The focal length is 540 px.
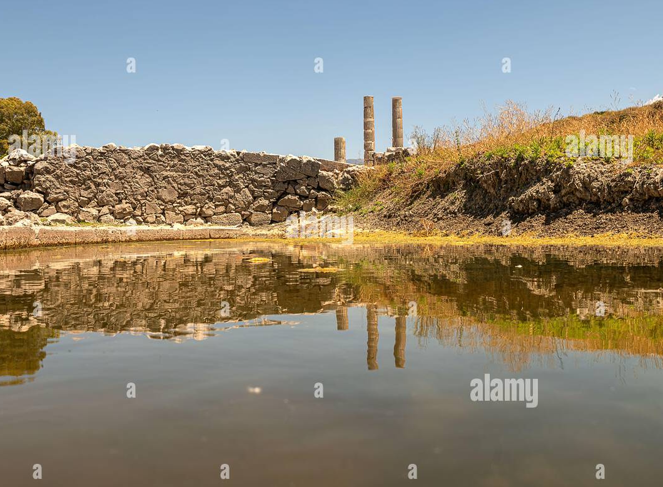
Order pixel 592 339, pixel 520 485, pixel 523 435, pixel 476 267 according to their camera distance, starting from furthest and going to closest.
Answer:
pixel 476 267 > pixel 592 339 > pixel 523 435 > pixel 520 485

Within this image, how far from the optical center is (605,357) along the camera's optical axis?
8.67 feet

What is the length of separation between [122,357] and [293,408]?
1.21 meters

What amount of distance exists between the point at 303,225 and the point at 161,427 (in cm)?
1439

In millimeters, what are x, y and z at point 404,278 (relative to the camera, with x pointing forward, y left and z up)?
(5792, -773, -374)

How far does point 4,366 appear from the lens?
2599mm

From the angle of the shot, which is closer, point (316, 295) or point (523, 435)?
point (523, 435)

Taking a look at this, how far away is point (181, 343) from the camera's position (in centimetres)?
304

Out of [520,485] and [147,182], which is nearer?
[520,485]

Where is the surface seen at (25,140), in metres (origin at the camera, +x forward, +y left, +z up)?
(34.29, 19.42, 6.51)

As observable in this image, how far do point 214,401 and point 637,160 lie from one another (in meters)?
12.0

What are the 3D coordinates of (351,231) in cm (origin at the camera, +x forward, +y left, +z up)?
(1471, -54, 32)

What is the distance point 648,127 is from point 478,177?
3.96 metres

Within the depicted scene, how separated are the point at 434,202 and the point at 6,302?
1169 centimetres

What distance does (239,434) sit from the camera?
5.78ft

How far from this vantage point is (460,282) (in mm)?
5318

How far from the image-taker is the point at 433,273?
6.16m

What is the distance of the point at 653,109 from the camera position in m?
24.4

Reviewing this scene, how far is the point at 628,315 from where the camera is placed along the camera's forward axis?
3591 mm

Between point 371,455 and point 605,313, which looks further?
point 605,313

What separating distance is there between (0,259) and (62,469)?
8421 millimetres

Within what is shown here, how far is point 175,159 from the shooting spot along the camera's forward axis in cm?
1756

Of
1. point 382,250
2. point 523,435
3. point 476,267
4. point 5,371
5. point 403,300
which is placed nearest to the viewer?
point 523,435
